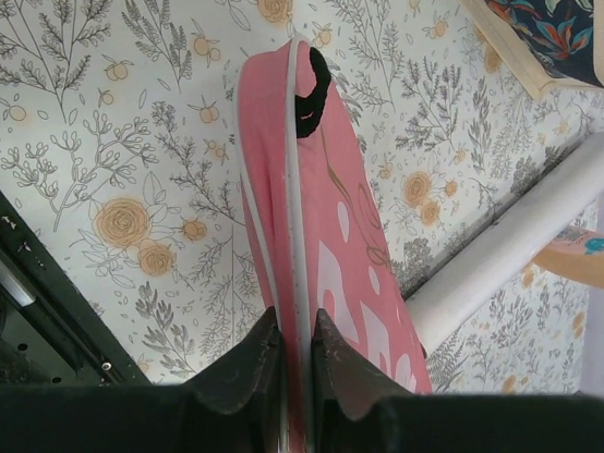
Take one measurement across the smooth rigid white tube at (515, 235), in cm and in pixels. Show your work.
Physical size: about 6.2 cm
Edges: (499, 218), (534, 255)
Size in the image = sqrt((534 - 499)^2 + (255 - 218)^2) = 51 px
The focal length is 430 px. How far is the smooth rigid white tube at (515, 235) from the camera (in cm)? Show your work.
Depth = focal length * physical size / size in the image = 430 * 6.2 / 51 = 52.3 cm
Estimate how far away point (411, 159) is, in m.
0.45
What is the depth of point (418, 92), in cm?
41.8
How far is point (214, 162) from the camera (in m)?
0.34
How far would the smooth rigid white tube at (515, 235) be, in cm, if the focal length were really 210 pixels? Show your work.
Depth = focal length * physical size / size in the image = 210 * 6.2 / 51 = 25.5 cm
